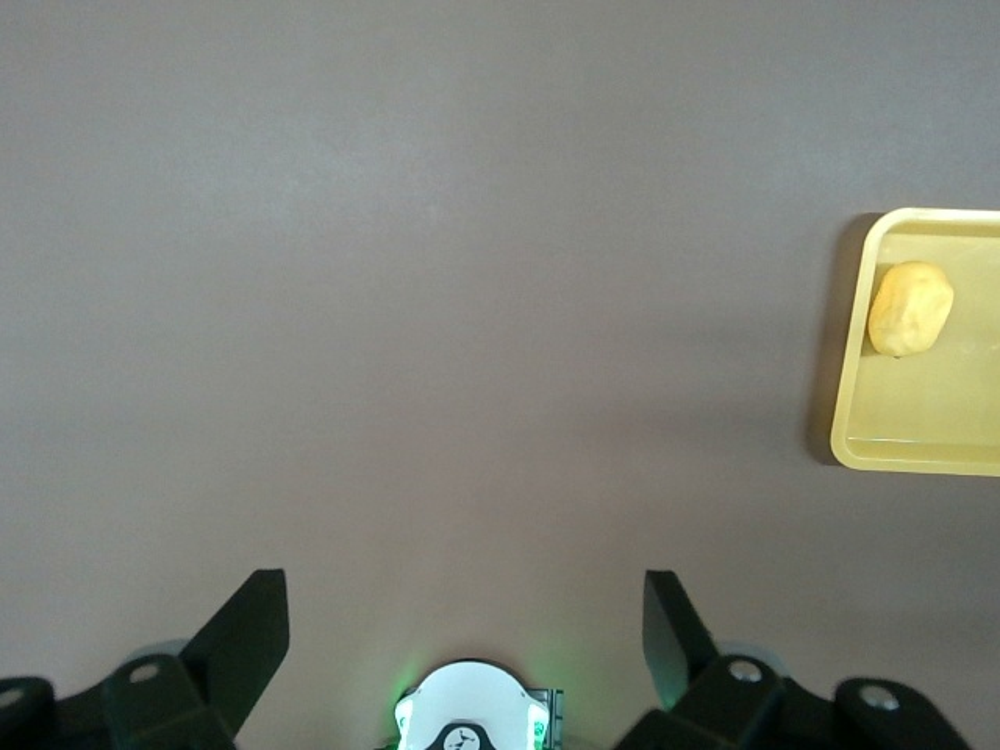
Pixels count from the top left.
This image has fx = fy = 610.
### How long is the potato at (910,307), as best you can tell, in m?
Looks like 0.092 metres.

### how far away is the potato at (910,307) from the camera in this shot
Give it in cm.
Roughly 57.1 centimetres from the viewpoint.

